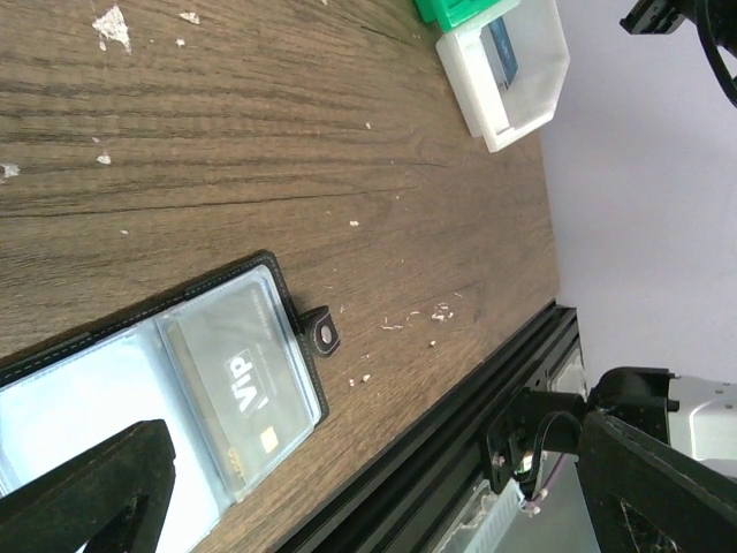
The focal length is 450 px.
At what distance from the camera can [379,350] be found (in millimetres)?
319

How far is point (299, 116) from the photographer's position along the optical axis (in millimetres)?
275

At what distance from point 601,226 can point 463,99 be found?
14.86 inches

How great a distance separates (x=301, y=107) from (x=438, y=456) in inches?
11.21

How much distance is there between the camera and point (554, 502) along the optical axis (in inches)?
22.79

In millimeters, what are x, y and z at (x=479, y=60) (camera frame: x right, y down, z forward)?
(96, -197, 402)

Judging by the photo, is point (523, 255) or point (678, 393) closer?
point (678, 393)

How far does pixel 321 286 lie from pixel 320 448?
0.317ft

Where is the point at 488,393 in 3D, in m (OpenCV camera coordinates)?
(0.117, 0.114, 0.455)

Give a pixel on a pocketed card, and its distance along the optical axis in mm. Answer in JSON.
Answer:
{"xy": [242, 396], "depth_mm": 213}

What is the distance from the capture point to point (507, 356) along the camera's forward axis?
0.507m

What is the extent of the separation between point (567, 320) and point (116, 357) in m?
0.660

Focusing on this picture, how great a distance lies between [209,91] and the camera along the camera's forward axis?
225 mm

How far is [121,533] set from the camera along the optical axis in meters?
0.080

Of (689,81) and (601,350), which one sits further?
(601,350)

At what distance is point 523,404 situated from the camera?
1.577 feet

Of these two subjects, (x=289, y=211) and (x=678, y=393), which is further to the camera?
(x=678, y=393)

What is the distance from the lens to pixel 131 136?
19.3 centimetres
